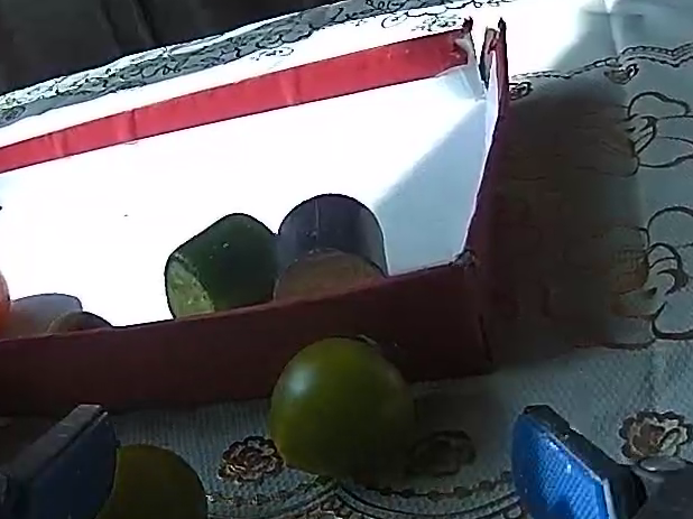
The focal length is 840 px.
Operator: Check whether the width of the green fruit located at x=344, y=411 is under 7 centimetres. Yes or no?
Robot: yes
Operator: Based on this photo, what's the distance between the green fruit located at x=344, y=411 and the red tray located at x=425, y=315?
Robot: about 38 millimetres
